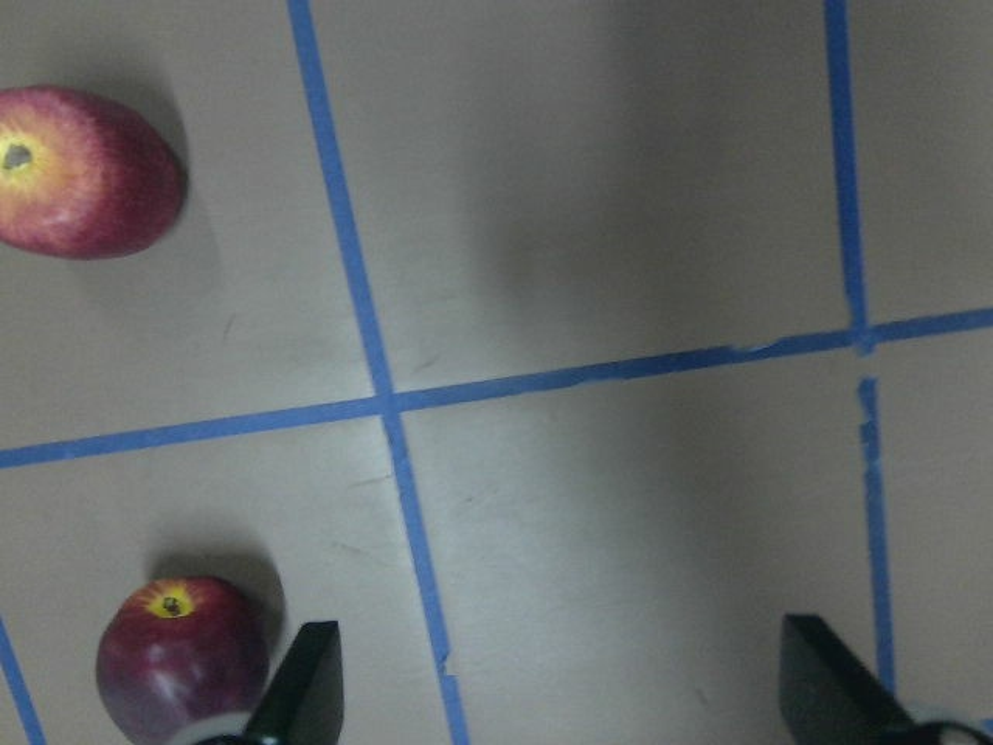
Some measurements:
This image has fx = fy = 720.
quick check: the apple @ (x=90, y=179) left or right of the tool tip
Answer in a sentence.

To reach the apple @ (x=90, y=179), the hand has to go left.

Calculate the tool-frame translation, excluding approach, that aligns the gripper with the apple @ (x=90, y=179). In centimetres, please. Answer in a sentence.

The in-plane displacement from the gripper axis to the apple @ (x=90, y=179) amounts to 17.6 centimetres to the left and 12.0 centimetres up.

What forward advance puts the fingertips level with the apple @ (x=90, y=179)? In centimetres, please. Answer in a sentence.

The forward distance from the fingertips along the gripper's pointing direction to the apple @ (x=90, y=179) is 13.7 centimetres.

